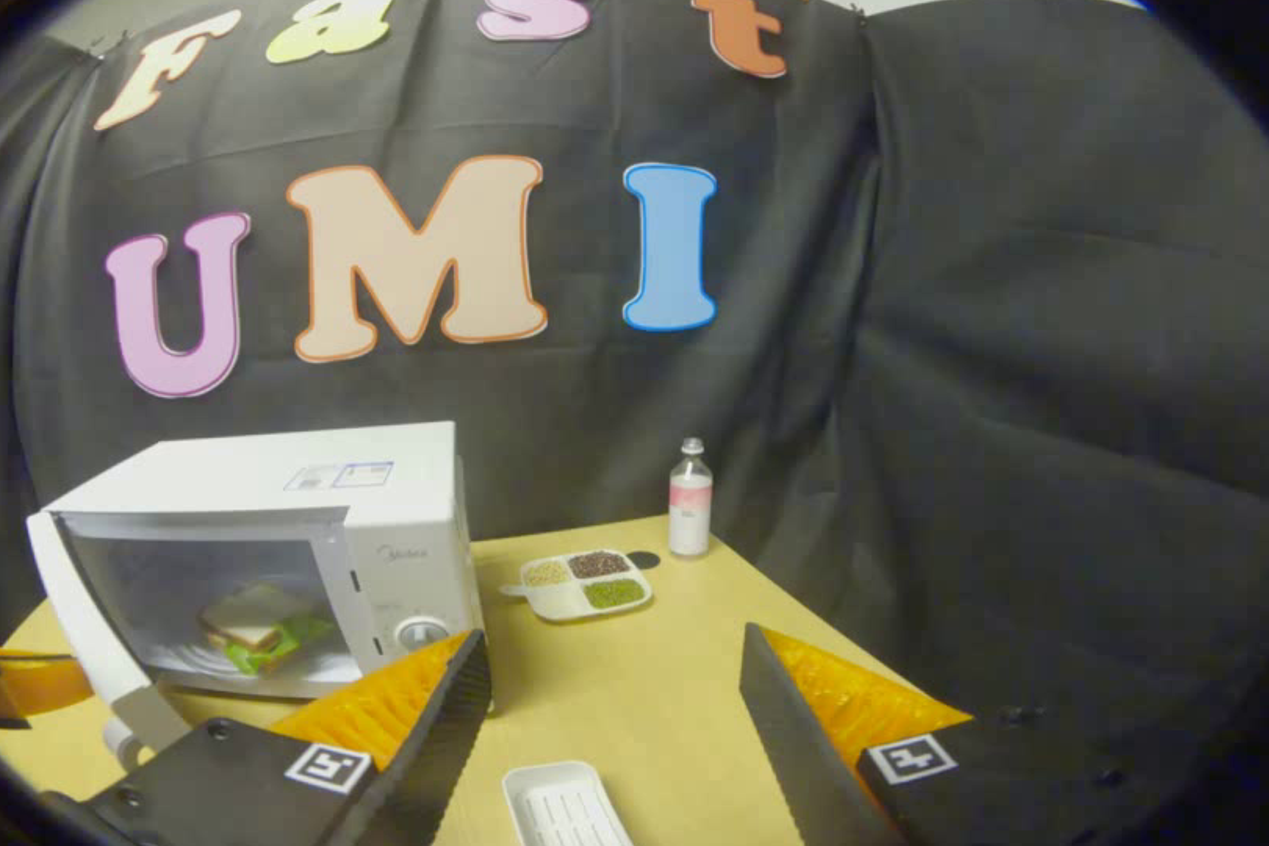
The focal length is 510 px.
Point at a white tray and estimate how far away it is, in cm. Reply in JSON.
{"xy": [556, 599], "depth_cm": 60.9}
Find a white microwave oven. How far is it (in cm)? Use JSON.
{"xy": [229, 537], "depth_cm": 30.5}
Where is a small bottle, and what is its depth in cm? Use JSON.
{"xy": [689, 477], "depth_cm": 70.0}
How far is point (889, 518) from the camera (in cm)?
89.2
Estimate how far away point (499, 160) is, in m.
0.61
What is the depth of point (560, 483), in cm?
80.6
